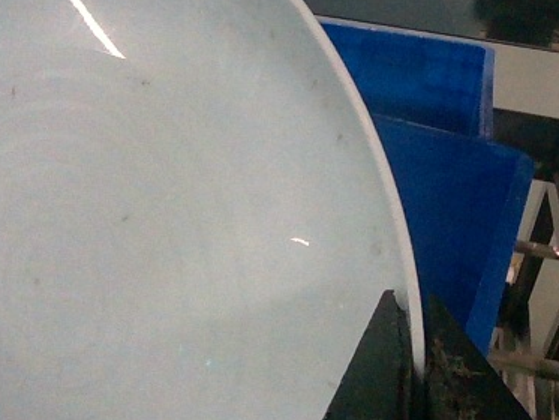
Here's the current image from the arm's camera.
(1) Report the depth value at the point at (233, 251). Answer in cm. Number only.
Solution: 11.7
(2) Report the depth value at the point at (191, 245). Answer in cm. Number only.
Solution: 12.1
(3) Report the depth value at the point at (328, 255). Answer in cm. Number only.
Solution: 10.1
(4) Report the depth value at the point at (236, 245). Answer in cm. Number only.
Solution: 11.7
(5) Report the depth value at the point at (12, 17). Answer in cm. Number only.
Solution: 14.0
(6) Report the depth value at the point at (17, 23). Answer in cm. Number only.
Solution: 13.9
